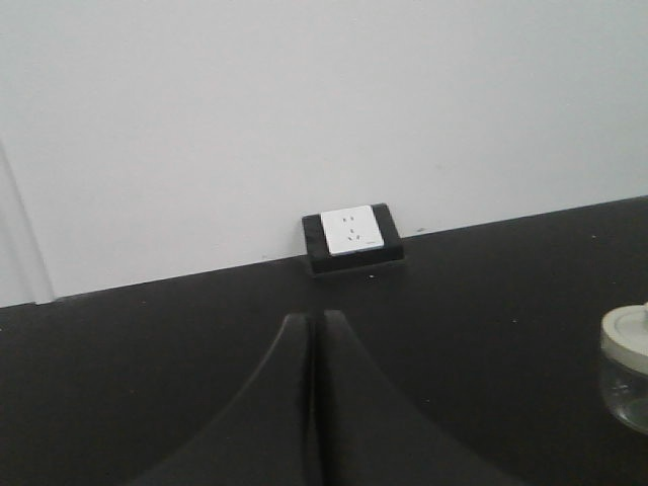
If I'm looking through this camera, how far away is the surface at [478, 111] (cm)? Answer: 81.4 cm
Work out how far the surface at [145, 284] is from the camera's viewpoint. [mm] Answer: 823 mm
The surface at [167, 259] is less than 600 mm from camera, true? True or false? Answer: False
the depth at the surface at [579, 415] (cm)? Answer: 42.8 cm
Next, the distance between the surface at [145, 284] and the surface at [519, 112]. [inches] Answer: 26.8 in
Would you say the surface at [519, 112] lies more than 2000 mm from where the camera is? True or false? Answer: False
